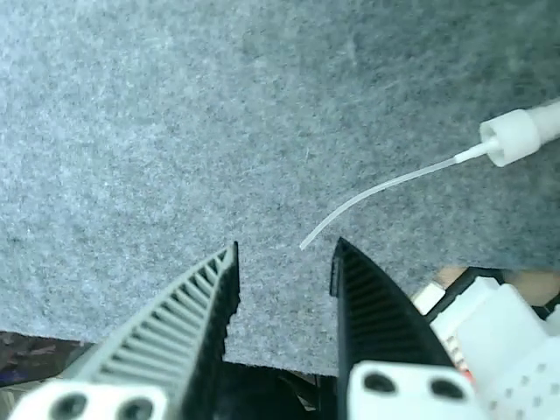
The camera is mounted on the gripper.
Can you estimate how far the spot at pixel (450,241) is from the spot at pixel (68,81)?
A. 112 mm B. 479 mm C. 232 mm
C
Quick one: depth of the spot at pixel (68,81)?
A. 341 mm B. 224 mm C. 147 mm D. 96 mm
B
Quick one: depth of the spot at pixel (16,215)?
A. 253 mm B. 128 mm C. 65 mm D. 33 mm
A
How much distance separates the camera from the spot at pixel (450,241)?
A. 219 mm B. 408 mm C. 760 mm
A
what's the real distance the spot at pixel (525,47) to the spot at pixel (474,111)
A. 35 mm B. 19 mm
A
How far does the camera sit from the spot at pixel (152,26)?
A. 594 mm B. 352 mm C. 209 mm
C
